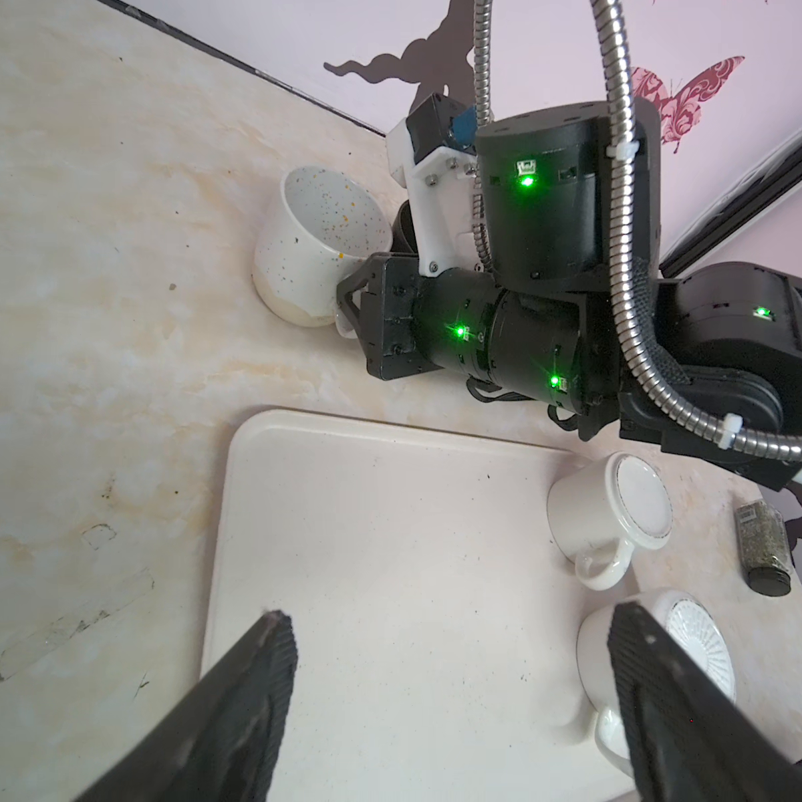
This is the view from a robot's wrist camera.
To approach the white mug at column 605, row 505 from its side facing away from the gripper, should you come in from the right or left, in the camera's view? right
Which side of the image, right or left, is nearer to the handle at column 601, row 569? right
